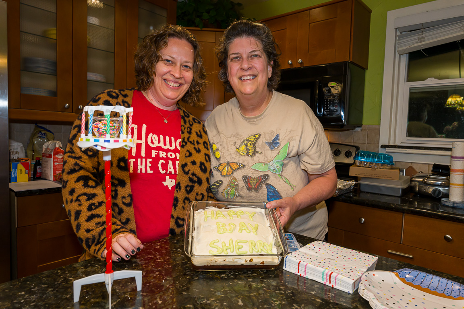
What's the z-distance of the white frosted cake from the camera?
approx. 0.86 m
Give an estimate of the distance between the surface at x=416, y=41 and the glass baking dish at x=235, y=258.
approx. 2.04 m
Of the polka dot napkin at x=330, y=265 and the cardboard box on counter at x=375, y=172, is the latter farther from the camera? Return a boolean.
true
